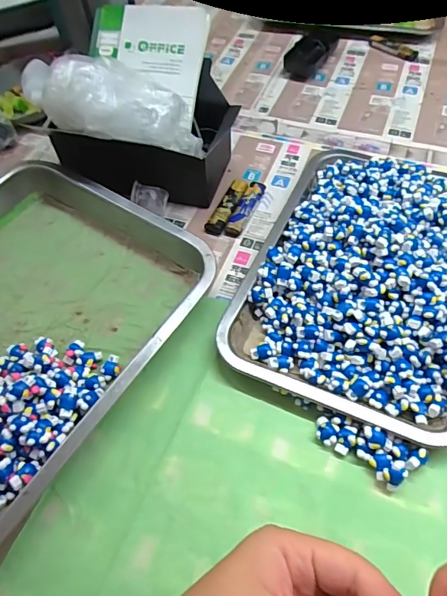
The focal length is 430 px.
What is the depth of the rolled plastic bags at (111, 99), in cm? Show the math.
Endpoints: (20, 82), (190, 114)
Physical size ≈ 17.7 cm
Size in pixels = sqrt((190 - 20)^2 + (114 - 82)^2) = 173 px
Distance = focal length * physical size / size in pixels = 430 * 17.7 / 173 = 44.0 cm
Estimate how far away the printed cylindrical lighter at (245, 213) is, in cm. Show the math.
Endpoints: (260, 182), (229, 236)
Physical size ≈ 6.9 cm
Size in pixels = sqrt((260 - 229)^2 + (236 - 182)^2) = 62 px
Distance = focal length * physical size / size in pixels = 430 * 6.9 / 62 = 47.9 cm
